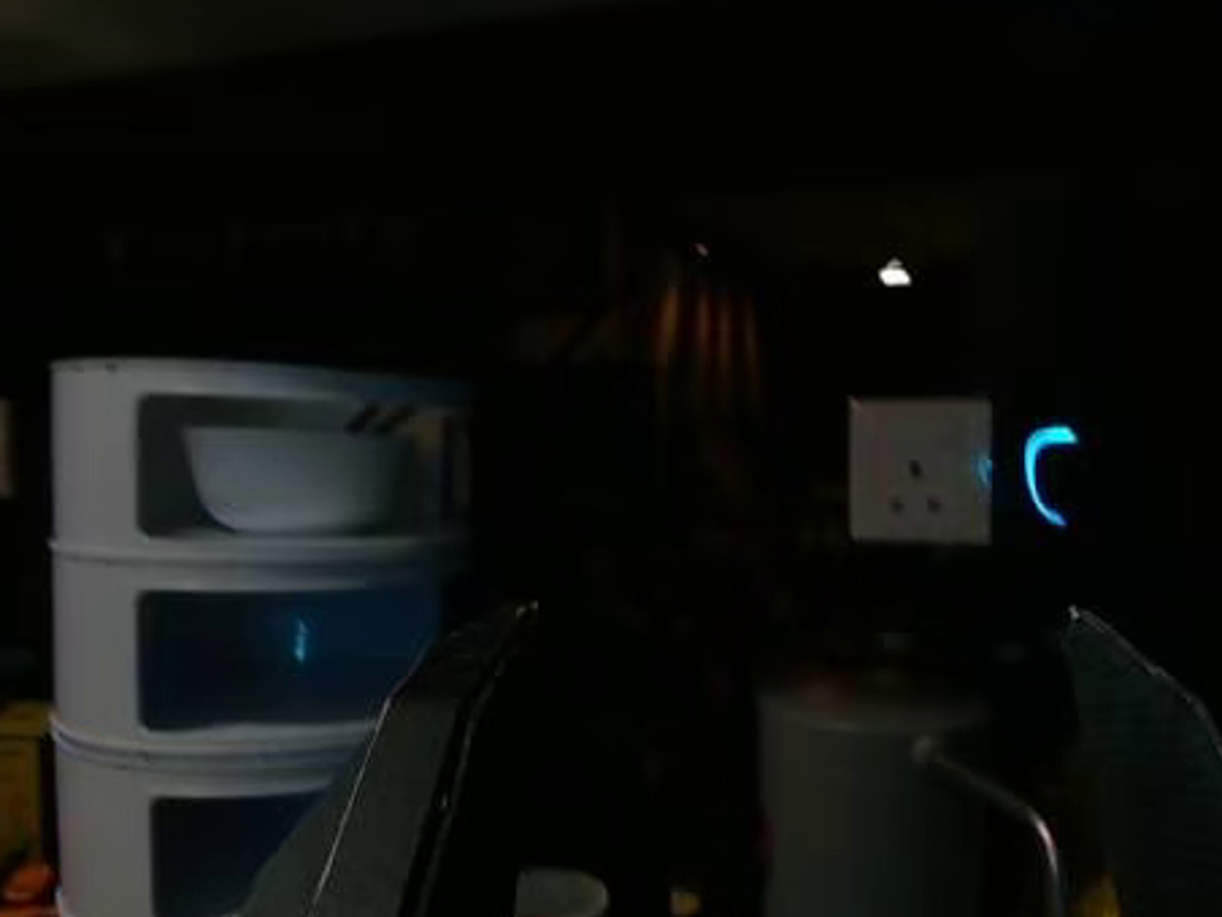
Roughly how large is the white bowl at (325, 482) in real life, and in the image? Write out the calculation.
Physical size ≈ 10.1 cm
Opposite edges: (197, 478), (397, 485)
Apparent size = √((397 − 197)² + (485 − 478)²) = 200 px
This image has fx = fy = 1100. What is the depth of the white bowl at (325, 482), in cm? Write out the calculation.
Distance = focal length × physical size ÷ apparent size = 1100 × 10.1 ÷ 200 = 55.5 cm
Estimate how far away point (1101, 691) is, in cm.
9.9
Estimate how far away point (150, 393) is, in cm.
54.6
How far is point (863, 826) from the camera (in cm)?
51.9
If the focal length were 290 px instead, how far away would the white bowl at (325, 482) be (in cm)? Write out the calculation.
Distance = focal length × physical size ÷ apparent size = 290 × 10.1 ÷ 200 = 14.6 cm
